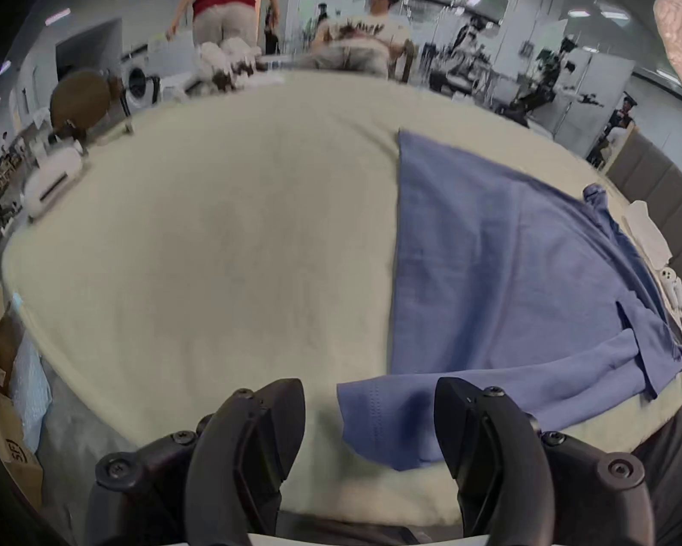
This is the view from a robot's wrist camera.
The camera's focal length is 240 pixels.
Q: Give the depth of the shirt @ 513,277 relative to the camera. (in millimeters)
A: 194 millimeters.
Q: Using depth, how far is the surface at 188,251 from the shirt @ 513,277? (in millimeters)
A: 300 millimeters.
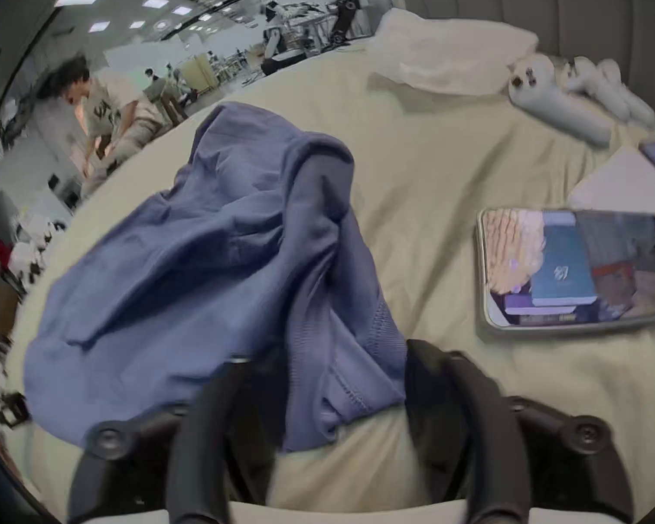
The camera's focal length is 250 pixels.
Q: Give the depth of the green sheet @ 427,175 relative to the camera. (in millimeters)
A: 142 millimeters.
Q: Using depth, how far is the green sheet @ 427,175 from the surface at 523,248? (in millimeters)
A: 77 millimeters.
